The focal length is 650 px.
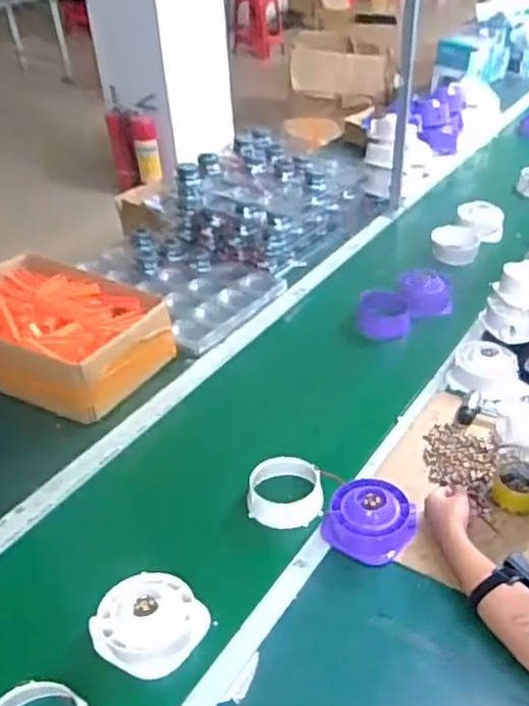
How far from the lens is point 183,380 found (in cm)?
136.8

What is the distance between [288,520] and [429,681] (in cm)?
35.9

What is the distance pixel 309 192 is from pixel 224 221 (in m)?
0.226

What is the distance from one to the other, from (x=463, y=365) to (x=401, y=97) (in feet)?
2.799

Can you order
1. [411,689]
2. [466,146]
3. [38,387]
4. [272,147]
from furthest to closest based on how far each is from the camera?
[466,146]
[272,147]
[38,387]
[411,689]

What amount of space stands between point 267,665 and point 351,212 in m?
1.342

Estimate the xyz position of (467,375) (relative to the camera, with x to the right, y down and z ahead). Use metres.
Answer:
(0.413, 0.045, 1.318)

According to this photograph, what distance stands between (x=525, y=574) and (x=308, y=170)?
4.104 feet

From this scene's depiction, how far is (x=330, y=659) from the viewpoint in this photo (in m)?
0.840

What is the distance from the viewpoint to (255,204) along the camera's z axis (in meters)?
1.680

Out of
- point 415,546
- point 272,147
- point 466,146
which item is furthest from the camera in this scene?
point 466,146

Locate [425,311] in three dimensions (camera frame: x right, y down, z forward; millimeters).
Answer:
(364, -88, 1497)

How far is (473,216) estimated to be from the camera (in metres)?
1.827

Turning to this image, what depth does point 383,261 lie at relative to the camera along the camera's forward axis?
5.981ft

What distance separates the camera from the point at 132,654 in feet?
2.766

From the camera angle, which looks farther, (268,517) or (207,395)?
(207,395)

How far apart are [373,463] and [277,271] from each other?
696mm

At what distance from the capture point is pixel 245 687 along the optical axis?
813mm

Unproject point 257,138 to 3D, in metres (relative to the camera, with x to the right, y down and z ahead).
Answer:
(0.003, -0.528, 1.929)

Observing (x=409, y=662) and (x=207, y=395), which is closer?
(x=409, y=662)

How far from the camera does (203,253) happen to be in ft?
5.750

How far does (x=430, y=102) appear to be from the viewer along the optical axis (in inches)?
87.49
